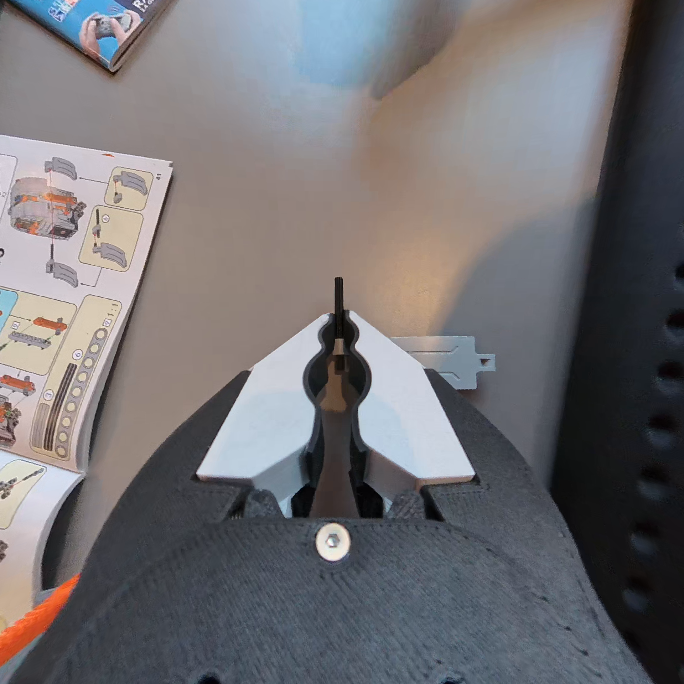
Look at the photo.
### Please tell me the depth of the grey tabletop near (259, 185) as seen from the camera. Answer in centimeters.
16.6

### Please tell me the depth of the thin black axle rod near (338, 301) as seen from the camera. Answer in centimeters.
14.5

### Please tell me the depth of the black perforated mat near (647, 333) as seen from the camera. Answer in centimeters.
12.1

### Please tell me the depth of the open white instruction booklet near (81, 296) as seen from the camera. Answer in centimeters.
16.7

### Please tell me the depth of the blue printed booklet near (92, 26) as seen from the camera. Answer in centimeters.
17.8

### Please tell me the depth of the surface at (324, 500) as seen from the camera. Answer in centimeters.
14.7

